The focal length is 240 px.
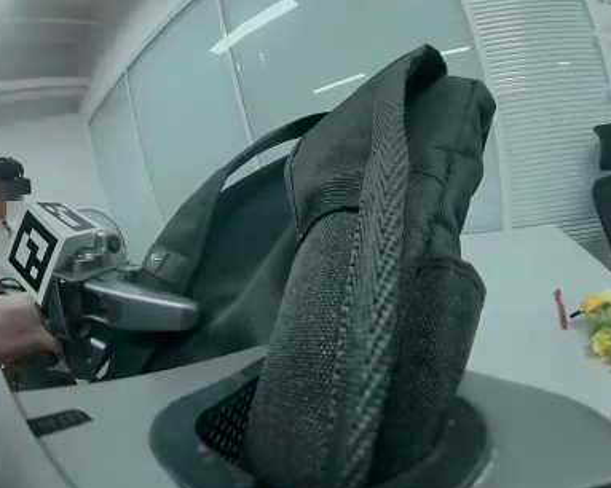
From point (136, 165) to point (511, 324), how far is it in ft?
8.012

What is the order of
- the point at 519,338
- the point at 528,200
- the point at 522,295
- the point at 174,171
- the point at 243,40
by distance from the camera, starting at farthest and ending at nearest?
the point at 174,171 > the point at 243,40 > the point at 528,200 > the point at 522,295 > the point at 519,338

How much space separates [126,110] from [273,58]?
1.502m

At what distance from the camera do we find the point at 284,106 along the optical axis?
3.353 ft

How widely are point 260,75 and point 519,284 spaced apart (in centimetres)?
132.5

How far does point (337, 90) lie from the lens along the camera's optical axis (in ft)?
2.929

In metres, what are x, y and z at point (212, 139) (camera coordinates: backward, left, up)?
(-1.283, 0.543, 0.597)

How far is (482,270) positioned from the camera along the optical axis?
2.057 feet

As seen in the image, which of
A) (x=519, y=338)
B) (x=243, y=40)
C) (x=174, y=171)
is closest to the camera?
(x=519, y=338)

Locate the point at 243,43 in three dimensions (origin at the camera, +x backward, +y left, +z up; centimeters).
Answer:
(-98.1, 33.3, 100.6)

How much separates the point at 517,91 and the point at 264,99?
43.11 inches

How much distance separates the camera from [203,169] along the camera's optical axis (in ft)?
4.593

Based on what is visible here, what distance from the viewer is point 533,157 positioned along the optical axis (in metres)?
0.652

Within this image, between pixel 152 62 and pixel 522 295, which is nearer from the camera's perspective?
pixel 522 295

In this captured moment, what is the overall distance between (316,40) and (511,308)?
1.192 metres

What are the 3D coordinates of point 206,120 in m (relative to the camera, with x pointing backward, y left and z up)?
(-1.256, 0.586, 0.710)

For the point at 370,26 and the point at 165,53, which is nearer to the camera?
the point at 370,26

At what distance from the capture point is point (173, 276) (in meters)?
0.180

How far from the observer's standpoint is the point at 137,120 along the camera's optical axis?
155.7 centimetres

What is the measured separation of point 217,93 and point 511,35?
139.7cm

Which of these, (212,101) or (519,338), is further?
(212,101)

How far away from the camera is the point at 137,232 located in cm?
210.7

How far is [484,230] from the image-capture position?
0.840 m
